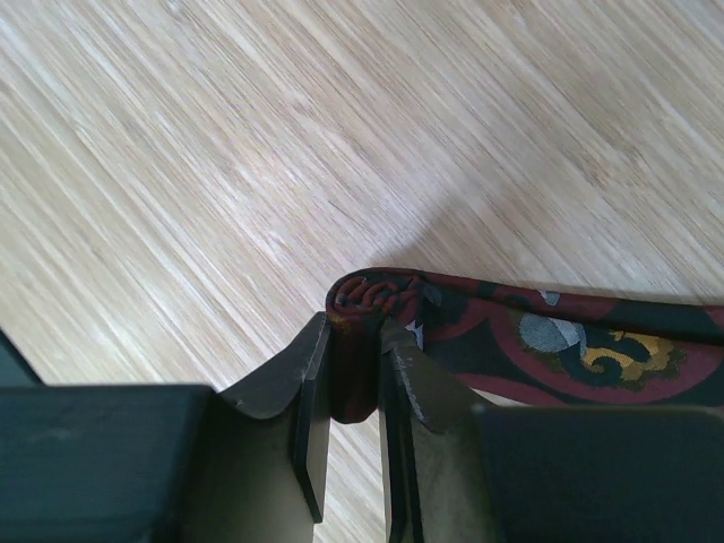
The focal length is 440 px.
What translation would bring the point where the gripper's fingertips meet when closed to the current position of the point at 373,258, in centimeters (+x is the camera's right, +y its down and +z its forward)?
(0.7, -2.3, 2.1)

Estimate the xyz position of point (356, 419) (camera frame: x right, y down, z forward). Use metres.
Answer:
(-0.002, 0.043, 0.128)

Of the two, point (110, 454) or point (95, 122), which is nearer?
point (110, 454)

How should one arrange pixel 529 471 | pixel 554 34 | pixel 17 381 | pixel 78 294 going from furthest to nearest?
pixel 17 381 > pixel 78 294 > pixel 554 34 > pixel 529 471

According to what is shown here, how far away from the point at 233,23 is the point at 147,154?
6.7 centimetres

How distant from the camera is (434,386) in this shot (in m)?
0.087

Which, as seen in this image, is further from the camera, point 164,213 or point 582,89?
point 164,213

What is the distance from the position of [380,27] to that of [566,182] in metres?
0.082

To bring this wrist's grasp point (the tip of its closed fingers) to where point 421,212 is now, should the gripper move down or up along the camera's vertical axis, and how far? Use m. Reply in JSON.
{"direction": "up", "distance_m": 0.039}

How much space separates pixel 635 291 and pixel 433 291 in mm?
66

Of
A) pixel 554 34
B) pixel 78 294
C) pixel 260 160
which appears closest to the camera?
pixel 554 34

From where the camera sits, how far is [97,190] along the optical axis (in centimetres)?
20.6

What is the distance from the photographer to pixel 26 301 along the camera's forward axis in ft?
0.781

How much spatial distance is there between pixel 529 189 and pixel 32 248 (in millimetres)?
242

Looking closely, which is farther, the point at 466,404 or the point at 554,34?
the point at 554,34

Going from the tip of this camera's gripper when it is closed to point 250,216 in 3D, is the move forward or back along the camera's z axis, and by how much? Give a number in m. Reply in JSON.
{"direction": "forward", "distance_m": 0.034}

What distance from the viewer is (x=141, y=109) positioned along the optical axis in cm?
18.9

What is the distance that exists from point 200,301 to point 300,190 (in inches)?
2.83

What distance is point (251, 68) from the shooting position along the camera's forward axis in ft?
0.557

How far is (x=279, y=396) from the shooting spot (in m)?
0.079

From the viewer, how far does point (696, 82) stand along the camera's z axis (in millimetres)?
128

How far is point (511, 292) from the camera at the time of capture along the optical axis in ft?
0.502

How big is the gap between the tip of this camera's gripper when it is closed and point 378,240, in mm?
36

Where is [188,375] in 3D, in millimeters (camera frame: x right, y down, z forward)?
(-84, 50, 212)

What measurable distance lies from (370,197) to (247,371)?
0.098m

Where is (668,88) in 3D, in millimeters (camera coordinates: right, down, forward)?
(91, -54, 130)

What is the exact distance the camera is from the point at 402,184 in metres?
0.161
